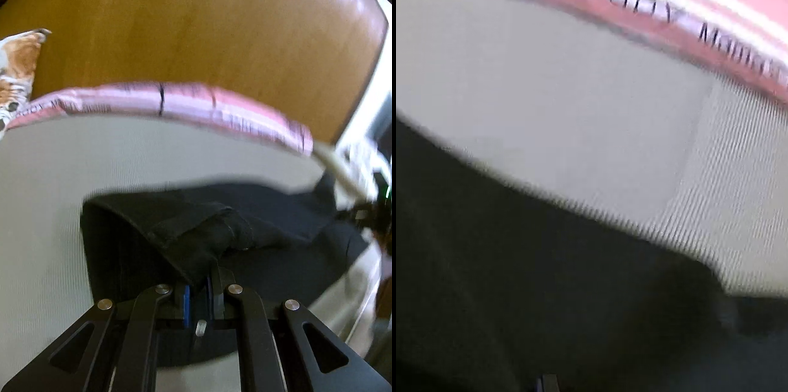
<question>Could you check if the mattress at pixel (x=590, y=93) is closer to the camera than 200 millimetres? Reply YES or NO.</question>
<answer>NO</answer>
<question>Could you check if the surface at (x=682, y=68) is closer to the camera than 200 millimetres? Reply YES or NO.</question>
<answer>NO</answer>
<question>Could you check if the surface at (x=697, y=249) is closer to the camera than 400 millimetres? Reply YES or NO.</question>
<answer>YES</answer>
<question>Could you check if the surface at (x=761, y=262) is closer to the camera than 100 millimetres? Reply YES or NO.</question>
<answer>NO</answer>
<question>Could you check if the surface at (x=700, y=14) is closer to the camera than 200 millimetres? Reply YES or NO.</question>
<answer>NO</answer>
